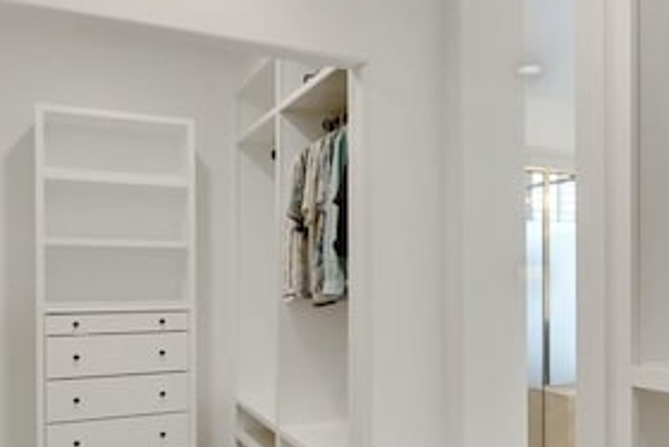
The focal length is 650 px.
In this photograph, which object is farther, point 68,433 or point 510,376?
point 68,433

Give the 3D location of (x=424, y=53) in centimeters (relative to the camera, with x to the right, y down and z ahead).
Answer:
(33, -61, 244)

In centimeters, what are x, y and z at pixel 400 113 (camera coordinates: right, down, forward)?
(24, -38, 237)

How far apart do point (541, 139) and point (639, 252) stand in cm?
404

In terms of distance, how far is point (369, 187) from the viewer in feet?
7.57

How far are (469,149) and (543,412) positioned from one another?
88.4 inches

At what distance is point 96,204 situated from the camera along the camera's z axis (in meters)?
3.80

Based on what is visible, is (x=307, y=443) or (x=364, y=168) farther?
(x=307, y=443)

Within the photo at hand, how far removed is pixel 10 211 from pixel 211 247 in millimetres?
1113

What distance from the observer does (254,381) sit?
381 cm

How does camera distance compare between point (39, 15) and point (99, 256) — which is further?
point (99, 256)

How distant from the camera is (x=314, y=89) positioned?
2.88 m

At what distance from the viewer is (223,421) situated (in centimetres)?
393

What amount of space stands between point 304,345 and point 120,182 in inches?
52.3

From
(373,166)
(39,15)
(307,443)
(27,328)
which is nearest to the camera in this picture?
(39,15)

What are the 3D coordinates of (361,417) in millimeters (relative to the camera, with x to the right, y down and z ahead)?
(99, 683, 2203)

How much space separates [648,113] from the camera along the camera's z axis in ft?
3.28

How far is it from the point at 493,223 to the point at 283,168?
48.5 inches

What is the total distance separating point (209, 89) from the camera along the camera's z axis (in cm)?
412

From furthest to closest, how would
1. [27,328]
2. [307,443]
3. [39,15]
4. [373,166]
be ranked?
[27,328]
[307,443]
[373,166]
[39,15]

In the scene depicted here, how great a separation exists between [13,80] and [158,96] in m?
0.76

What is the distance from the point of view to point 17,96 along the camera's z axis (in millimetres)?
3690

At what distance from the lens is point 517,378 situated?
92.2 inches
